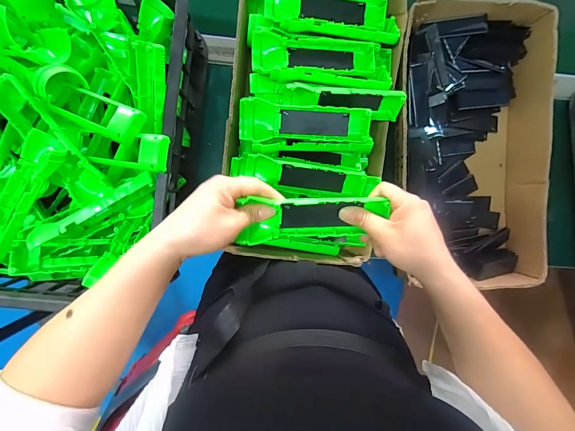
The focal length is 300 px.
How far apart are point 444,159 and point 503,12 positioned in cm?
22.3

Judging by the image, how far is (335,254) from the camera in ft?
1.52

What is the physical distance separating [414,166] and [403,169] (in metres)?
0.08

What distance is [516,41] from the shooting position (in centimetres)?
47.4

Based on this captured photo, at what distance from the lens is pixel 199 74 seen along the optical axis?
459 millimetres

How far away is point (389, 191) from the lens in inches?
12.30

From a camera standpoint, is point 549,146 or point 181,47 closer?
point 181,47

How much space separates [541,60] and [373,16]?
0.27m

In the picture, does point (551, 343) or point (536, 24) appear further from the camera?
point (551, 343)

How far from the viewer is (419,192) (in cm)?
50.1

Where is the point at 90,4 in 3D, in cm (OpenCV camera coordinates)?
(-23.3, -25.0, 35.5)

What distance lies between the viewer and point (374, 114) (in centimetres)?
43.5

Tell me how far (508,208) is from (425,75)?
27.4cm

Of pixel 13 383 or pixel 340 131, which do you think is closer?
pixel 13 383

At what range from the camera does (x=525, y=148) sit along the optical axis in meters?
0.48

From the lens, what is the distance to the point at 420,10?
1.393ft

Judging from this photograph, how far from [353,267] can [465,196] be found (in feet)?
0.80

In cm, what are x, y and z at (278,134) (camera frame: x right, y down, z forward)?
(-1.1, -10.3, 38.2)

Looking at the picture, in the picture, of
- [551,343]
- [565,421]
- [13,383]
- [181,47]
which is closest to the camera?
[13,383]

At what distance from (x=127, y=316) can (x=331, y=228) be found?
0.21 m

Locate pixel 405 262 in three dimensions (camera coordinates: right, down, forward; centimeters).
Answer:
(11.5, 4.6, 29.1)

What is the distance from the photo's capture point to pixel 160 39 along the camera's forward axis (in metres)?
0.36

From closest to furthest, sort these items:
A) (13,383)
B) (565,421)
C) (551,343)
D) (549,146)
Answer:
(13,383), (565,421), (549,146), (551,343)
